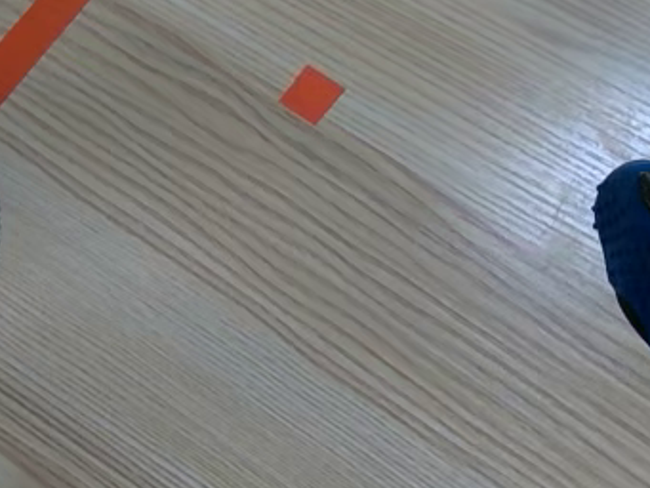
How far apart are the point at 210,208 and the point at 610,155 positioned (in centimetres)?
16.1

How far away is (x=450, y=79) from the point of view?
30.3 cm

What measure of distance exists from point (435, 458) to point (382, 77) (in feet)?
0.492

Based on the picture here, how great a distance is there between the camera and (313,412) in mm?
281

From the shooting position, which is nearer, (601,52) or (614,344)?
(614,344)

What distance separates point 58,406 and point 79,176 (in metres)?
0.089

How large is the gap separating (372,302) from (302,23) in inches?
4.79

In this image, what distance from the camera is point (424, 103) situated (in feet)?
0.989

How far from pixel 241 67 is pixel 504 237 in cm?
12.9

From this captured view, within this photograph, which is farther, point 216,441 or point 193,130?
point 193,130

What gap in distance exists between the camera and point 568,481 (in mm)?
269

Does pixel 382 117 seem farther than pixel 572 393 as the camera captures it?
Yes

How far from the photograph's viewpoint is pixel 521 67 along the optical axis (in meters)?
0.302

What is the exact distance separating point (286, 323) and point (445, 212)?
0.244ft

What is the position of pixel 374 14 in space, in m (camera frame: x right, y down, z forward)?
(0.021, -0.098, 0.311)

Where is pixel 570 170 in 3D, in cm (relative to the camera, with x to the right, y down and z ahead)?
(9.8, -2.9, 29.2)

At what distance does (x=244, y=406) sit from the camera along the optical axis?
0.283m

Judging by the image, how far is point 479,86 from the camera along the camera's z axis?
30.1 cm

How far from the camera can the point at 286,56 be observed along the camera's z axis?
310 mm

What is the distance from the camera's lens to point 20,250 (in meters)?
0.300

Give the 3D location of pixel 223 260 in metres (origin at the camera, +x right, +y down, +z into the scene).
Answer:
(-0.039, 0.006, 0.294)
